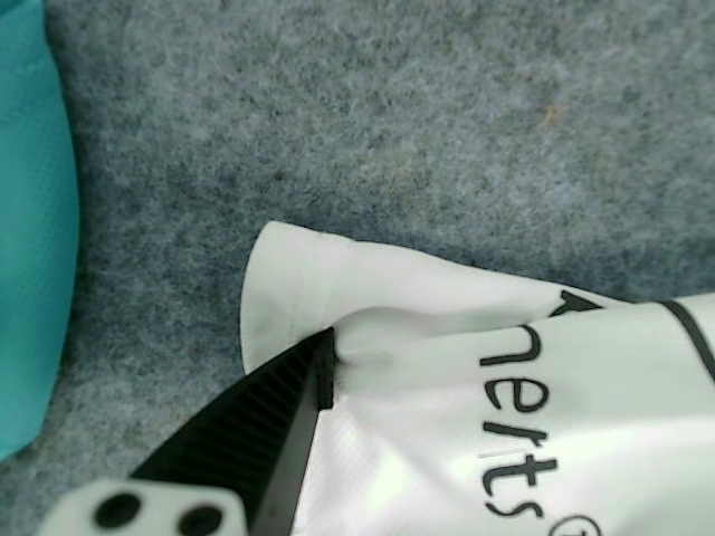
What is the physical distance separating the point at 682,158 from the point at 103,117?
4.94 inches

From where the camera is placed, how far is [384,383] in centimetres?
11.9

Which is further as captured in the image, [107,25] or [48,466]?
[48,466]

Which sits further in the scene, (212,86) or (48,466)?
(48,466)

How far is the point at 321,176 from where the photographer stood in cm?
11.2

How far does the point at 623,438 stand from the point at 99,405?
0.405 ft

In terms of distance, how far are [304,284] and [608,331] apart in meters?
0.070

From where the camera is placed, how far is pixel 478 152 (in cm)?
10.9

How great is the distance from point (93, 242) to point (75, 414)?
45mm

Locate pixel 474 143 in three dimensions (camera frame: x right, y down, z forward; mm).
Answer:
(25, -27, 109)

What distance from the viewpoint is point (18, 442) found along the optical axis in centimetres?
11.8

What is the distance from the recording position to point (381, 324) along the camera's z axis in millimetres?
119

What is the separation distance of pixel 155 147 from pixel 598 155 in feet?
0.316

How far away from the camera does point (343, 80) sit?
108mm

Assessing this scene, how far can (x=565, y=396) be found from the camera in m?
0.112

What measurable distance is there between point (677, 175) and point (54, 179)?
13.1 cm

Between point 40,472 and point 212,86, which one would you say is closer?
point 212,86

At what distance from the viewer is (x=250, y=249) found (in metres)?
0.117

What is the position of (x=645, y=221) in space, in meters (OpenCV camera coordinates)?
(0.063, -0.010, 0.111)

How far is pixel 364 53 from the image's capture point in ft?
0.348

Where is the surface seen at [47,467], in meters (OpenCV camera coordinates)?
(-0.081, 0.052, 0.132)
